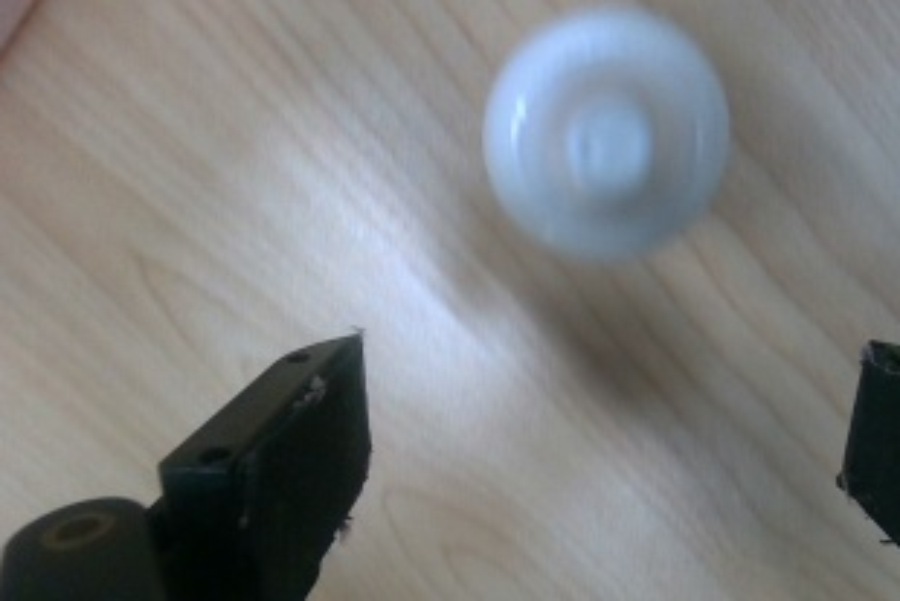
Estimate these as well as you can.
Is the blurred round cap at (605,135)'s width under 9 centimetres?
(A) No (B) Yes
B
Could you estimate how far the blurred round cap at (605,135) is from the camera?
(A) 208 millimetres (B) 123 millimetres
B
